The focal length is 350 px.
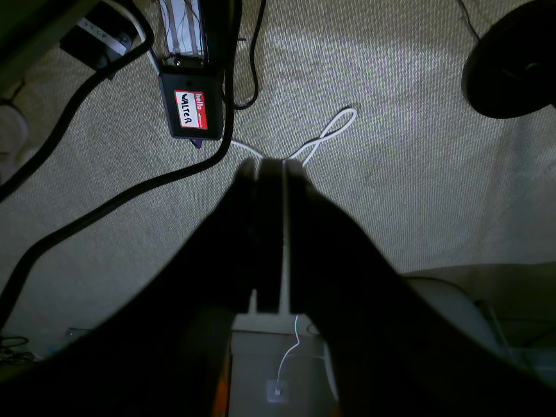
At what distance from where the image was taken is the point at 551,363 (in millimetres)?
1495

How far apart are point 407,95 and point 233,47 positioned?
13.70 inches

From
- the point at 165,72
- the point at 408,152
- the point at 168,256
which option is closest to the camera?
the point at 165,72

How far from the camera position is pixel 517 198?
912mm

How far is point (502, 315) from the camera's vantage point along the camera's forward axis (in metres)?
1.409

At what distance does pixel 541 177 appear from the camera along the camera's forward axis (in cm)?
85.9

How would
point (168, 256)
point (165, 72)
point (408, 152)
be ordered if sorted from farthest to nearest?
point (168, 256) → point (408, 152) → point (165, 72)

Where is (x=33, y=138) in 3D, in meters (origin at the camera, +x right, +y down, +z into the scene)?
(-0.544, -0.154, 0.779)

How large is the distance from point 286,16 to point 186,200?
0.516 metres

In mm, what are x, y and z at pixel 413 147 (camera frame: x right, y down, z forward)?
(302, -135, 790)

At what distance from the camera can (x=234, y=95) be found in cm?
69.3

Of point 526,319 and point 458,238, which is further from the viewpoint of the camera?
point 526,319

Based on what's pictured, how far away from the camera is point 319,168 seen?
0.834 meters

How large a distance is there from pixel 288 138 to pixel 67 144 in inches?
19.66

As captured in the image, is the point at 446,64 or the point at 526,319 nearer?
the point at 446,64

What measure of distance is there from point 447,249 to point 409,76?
0.617 m

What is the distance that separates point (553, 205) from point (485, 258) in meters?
0.257

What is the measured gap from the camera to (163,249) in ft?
3.564

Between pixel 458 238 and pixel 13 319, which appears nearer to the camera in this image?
pixel 458 238

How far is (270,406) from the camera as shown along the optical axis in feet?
4.765

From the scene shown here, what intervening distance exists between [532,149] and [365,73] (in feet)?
1.472

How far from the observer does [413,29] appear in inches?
23.90

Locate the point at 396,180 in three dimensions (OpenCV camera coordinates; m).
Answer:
(0.290, -0.068, 0.864)
